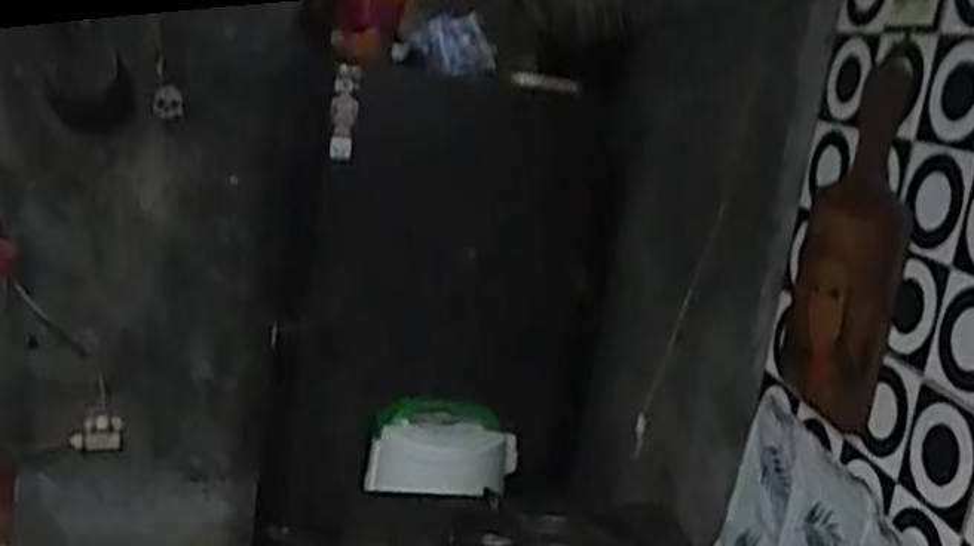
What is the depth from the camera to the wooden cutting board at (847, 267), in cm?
106.0
